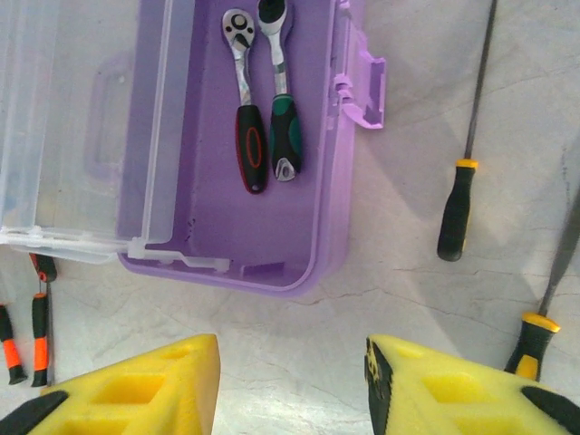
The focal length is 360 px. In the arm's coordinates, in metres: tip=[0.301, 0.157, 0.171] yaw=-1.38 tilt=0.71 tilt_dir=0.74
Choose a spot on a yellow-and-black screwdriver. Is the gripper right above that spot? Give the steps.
Yellow-and-black screwdriver: pixel (456, 215)
Going straight down, the gripper lands at: (387, 299)
Gap right in the image ≈ 0.045 m
Gap up in the image ≈ 0.051 m
Image right, in the arm's axes = (cos(yaw), sin(yaw)) = (cos(-1.38), sin(-1.38)) = (0.190, -0.982)
Image up, in the arm's axes = (-sin(yaw), cos(yaw)) = (0.982, 0.190)
Move = gap right × image right + gap up × image up = 0.045 × (0.190, -0.982) + 0.051 × (0.982, 0.190) = (0.059, -0.035) m
Target = tip + move = (0.301, 0.157) + (0.059, -0.035) = (0.360, 0.122) m
Distance to move = √(0.059² + (-0.035)²) = 0.069 m
Lined up (within 0.02 m)? 0.069 ≥ 0.02, so no
